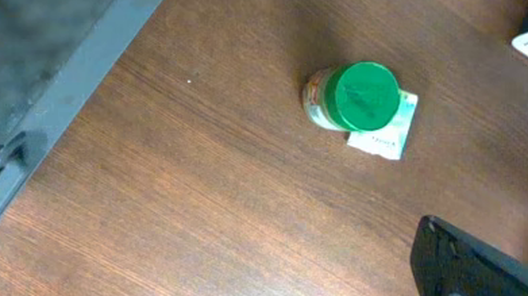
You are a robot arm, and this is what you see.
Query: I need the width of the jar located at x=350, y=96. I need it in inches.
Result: About 2.4 in.
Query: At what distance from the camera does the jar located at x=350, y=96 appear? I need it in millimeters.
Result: About 406 mm.
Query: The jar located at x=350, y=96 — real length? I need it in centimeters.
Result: About 9.5 cm.
